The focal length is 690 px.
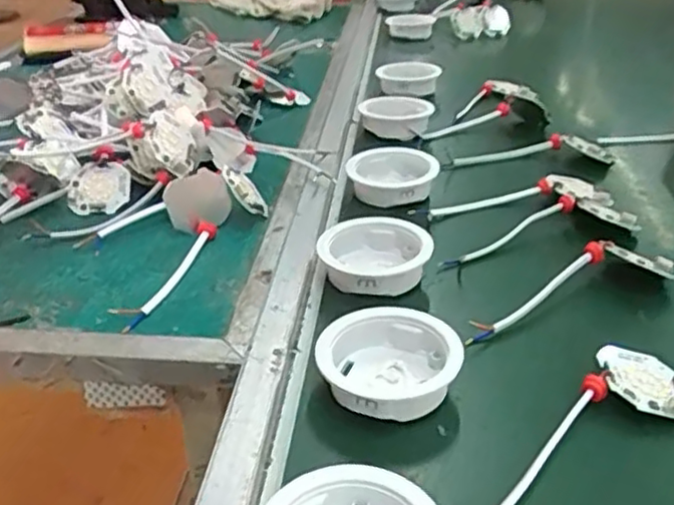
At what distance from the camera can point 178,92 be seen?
66.4 centimetres

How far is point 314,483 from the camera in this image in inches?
10.86

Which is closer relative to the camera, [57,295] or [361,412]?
[361,412]

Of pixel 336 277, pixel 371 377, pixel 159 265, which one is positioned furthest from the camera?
pixel 159 265

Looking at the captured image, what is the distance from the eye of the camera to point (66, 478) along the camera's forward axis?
50.84 inches

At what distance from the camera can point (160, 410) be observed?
0.44m

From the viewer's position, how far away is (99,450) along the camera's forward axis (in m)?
1.32

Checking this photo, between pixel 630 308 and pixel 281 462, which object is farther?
pixel 630 308

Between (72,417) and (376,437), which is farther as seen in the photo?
(72,417)

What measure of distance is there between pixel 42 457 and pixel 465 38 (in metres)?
1.09

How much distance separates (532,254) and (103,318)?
292 mm

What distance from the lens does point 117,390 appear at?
431 millimetres

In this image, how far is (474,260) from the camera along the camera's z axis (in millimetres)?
473

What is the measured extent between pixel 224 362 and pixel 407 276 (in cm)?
12.2

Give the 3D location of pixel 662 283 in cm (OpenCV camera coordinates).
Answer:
(21.0, 2.0, 44.4)

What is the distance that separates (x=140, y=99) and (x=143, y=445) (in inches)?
34.28

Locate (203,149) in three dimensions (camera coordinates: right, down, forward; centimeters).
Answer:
(-11.4, -8.8, 58.8)

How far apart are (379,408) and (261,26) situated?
94.3cm

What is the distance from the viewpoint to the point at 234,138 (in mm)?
614

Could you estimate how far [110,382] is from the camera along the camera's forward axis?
423 millimetres

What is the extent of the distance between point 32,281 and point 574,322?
1.182 feet

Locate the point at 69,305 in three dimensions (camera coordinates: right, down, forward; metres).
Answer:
(-0.174, 0.034, 0.450)

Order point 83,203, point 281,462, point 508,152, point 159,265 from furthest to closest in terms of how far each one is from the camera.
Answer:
point 508,152 → point 83,203 → point 159,265 → point 281,462
